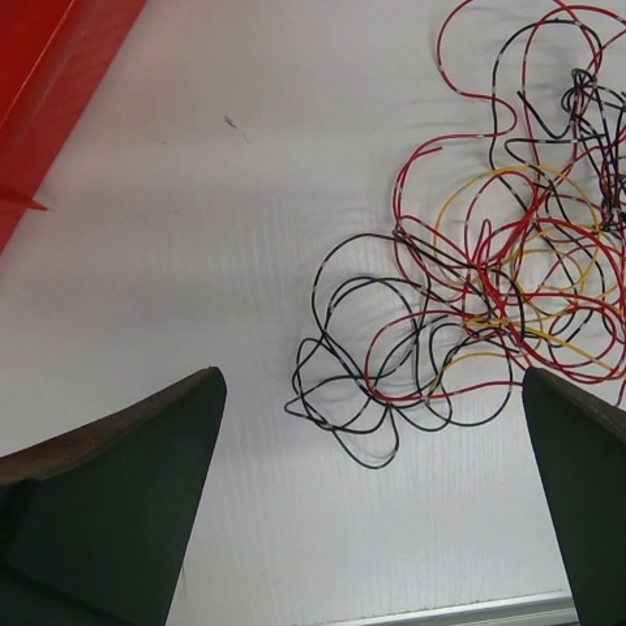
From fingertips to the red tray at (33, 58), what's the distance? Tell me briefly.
Around 15.4 cm, I'd say.
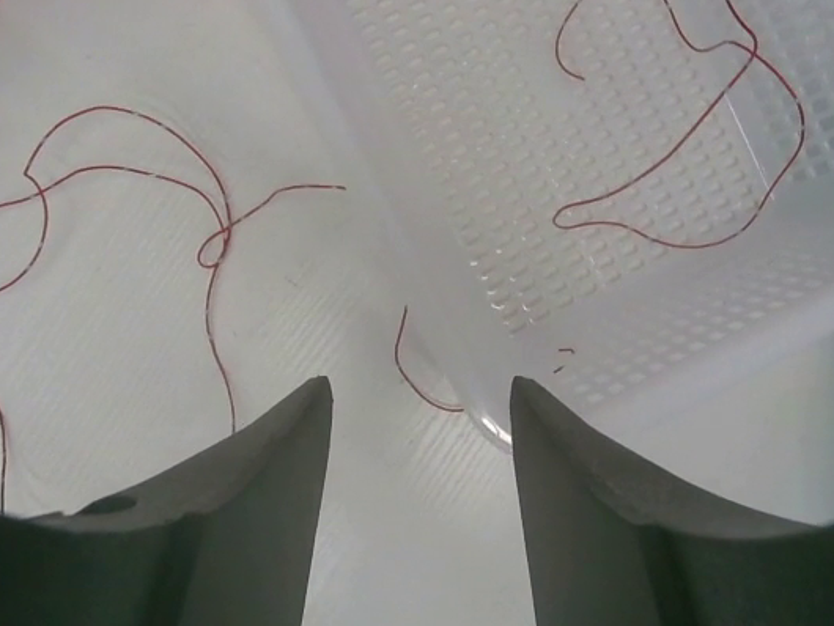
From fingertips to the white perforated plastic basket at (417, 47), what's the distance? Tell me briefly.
Around 27.5 cm, I'd say.
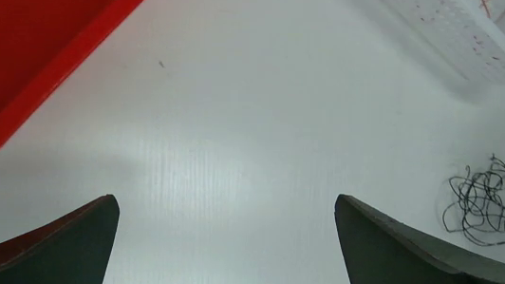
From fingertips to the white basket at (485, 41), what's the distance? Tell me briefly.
Around 38.5 cm, I'd say.
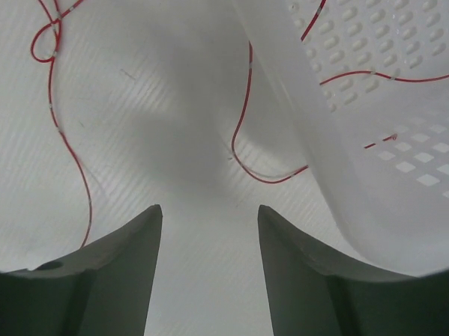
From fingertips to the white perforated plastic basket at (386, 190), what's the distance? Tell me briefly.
Around 9.2 cm, I'd say.
